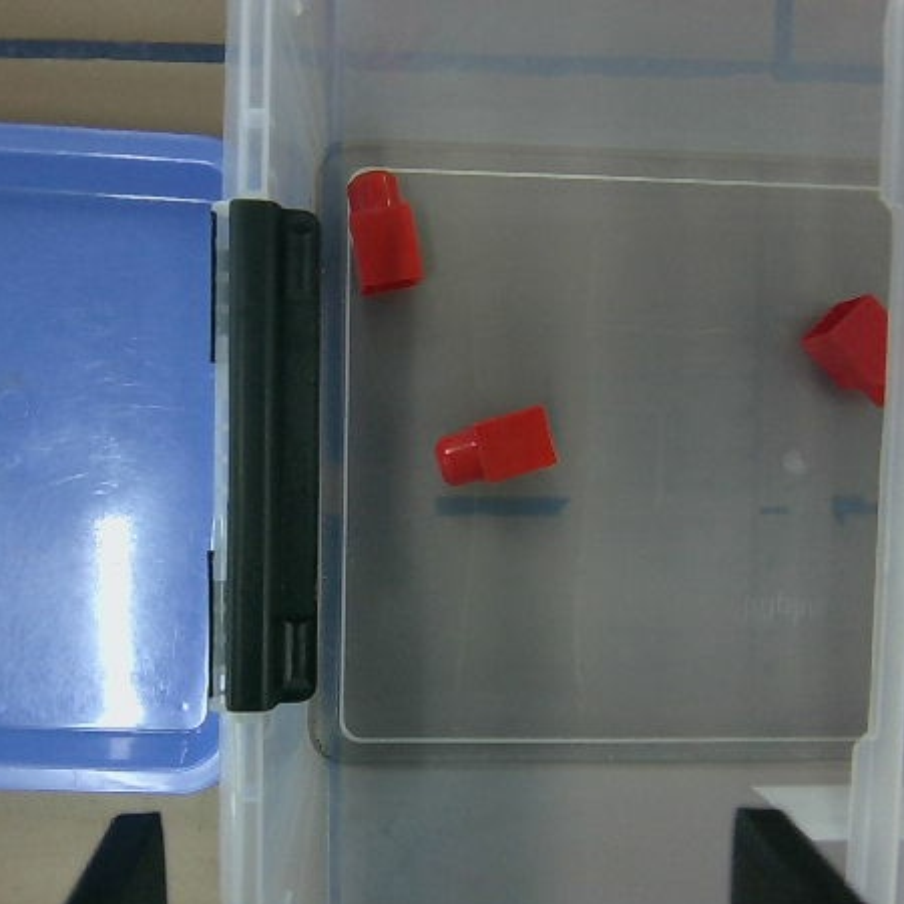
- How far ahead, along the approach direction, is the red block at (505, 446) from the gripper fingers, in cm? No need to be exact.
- ~31 centimeters
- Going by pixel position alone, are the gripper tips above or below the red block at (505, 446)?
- below
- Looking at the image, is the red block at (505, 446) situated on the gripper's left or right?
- right
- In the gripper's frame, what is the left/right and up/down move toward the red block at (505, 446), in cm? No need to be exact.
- 5 centimeters to the right; 4 centimeters up
